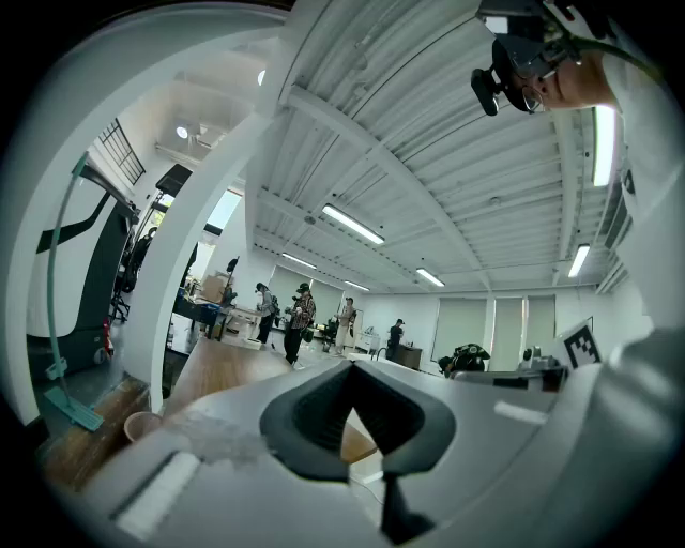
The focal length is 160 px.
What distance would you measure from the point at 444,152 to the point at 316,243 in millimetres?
3389

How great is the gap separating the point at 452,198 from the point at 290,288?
526.3 cm

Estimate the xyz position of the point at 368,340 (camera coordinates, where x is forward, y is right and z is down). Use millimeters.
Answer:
(5117, 707, 2101)

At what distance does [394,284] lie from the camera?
5.346 meters

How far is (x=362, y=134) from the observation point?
126.1cm

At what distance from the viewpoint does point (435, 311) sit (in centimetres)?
446.0

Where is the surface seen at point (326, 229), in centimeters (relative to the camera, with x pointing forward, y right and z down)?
(306.5, -39.4, -93.2)

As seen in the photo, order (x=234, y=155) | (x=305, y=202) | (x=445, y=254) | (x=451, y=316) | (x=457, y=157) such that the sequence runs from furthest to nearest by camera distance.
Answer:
(x=451, y=316) → (x=445, y=254) → (x=305, y=202) → (x=457, y=157) → (x=234, y=155)

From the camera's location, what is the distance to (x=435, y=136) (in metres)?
1.154

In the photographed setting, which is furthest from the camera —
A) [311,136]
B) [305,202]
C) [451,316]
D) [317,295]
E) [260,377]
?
[317,295]

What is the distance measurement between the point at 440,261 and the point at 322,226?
2.670 m

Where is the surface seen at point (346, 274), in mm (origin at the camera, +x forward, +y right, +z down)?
(5125, -31, -89)

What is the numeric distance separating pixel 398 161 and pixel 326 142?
834mm

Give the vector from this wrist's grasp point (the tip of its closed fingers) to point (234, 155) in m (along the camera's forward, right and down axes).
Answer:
(0.825, -0.882, -1.003)

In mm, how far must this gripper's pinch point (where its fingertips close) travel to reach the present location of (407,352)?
5056

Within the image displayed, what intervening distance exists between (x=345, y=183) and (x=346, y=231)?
123.6cm

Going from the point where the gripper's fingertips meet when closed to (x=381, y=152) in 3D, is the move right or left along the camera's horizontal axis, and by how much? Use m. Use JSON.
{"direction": "right", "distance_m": 0.339}

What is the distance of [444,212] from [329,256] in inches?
132.80

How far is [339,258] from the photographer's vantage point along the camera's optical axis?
15.378 ft

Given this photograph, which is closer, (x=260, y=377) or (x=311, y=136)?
(x=260, y=377)

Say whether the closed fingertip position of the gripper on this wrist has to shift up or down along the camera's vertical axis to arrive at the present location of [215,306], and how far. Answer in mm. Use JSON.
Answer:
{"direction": "down", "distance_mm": 240}

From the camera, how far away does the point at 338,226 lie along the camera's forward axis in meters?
3.127

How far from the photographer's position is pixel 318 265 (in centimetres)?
502.4

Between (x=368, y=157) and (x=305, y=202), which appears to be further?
(x=305, y=202)

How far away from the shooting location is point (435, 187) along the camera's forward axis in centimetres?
173.4

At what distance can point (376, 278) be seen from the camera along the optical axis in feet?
17.963
